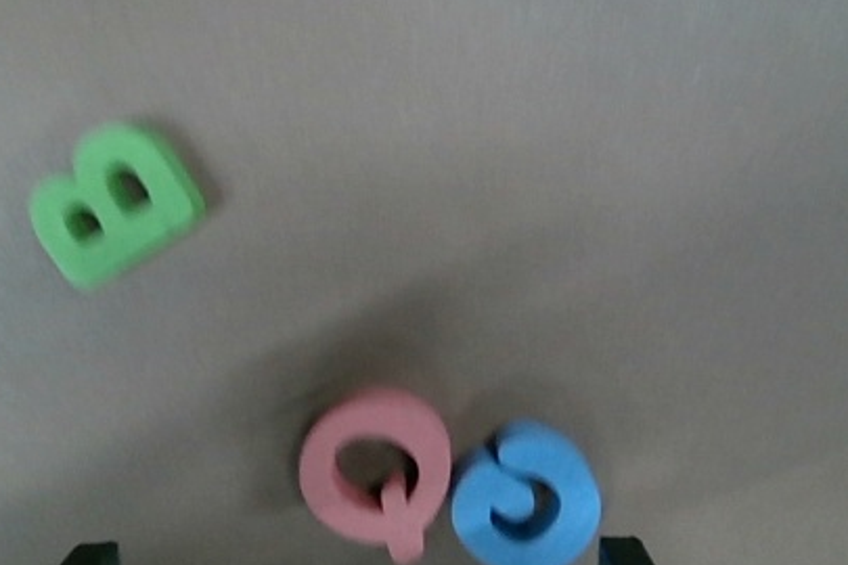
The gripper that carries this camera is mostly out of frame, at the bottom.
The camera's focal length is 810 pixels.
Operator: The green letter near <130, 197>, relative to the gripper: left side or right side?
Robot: Left
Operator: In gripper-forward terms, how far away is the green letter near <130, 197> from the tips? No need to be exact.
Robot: 1 cm
